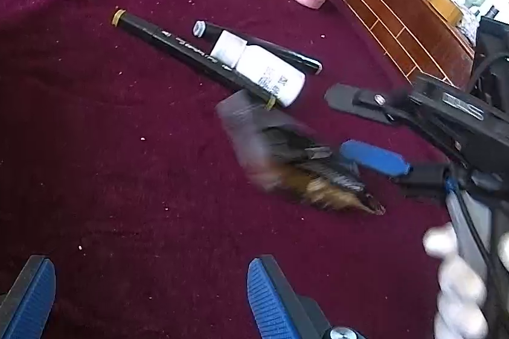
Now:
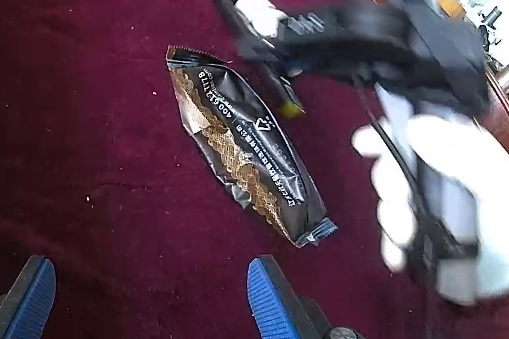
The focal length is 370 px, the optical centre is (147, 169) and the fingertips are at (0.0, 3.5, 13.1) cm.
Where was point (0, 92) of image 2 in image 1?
out of view
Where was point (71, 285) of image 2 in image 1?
[62, 326]
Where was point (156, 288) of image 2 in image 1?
[143, 327]
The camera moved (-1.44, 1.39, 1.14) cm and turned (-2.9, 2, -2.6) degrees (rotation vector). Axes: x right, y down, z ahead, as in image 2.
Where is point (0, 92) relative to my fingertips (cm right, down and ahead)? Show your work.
Same point in image 1: out of view, so can't triangulate
Depth by eye: about 17.3 cm
Right of the camera: about -7.4 cm
Down from the camera: about -3.9 cm
Offset = (right, down, depth) - fingertips = (-7.4, -3.9, 17.3) - (0.0, 3.5, 13.1) = (-7.4, -7.4, 4.2) cm
Between the fingers? no
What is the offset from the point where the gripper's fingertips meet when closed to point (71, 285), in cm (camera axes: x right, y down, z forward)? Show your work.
Same point in image 1: (62, 326)
Lens distortion: too large to triangulate
Depth by eye: about 14.1 cm
Right of the camera: about -3.1 cm
Down from the camera: about 4.6 cm
Offset = (right, down, depth) - fingertips = (-3.1, 4.6, 14.1) - (0.0, 3.5, 13.1) = (-3.1, 1.1, 1.0) cm
Between the fingers? maybe
